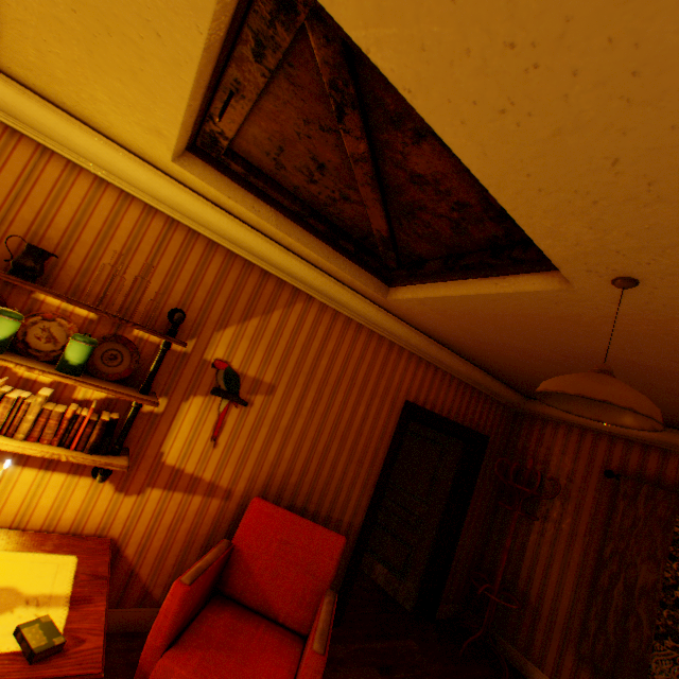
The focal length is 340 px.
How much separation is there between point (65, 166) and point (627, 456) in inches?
237

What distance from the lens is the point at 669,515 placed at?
3.47 meters

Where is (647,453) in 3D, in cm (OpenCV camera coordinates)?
(351, 130, 387)

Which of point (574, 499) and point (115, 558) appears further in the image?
point (574, 499)

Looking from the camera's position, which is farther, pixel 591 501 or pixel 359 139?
pixel 591 501

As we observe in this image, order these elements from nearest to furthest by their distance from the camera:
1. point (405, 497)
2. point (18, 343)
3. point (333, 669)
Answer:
point (18, 343) → point (333, 669) → point (405, 497)

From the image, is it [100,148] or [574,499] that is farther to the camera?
[574,499]

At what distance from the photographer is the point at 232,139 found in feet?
7.01

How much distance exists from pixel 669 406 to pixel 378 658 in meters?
3.64

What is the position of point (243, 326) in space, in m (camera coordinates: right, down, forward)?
(-0.81, -0.11, 2.88)

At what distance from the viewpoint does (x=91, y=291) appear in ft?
7.61

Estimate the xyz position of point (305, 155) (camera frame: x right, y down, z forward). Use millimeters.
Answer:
(-205, -1096, 2021)

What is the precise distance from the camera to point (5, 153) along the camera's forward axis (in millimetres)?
2055

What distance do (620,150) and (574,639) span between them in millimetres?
5028

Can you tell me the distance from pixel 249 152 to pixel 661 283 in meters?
2.37

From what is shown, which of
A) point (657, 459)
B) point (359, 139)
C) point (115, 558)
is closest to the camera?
point (359, 139)

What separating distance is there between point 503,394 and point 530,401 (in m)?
0.51

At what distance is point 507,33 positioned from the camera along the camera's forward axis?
88 cm

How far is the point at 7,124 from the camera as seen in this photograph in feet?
6.66

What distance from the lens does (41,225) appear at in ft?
7.09

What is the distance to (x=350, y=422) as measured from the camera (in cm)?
354

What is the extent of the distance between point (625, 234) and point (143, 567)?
11.9 feet

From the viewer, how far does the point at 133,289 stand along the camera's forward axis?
244 centimetres
